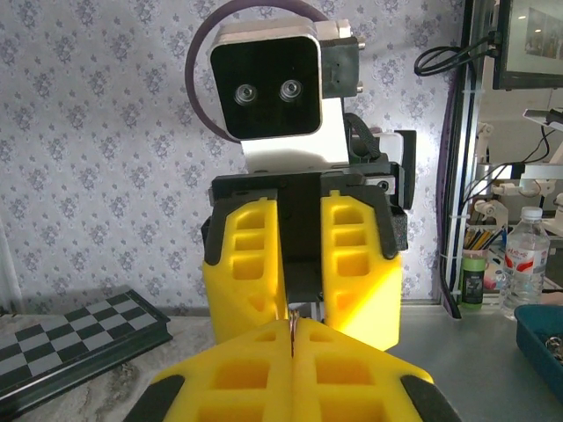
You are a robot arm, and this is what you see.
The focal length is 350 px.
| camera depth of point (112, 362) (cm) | 58.4 |
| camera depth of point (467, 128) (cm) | 64.3 |
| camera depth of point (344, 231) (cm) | 12.4 |
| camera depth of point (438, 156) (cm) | 69.2 |
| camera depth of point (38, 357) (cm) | 55.8 |
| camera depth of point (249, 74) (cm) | 13.7 |
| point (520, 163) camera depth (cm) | 65.2 |
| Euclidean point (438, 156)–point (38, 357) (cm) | 80.5 |
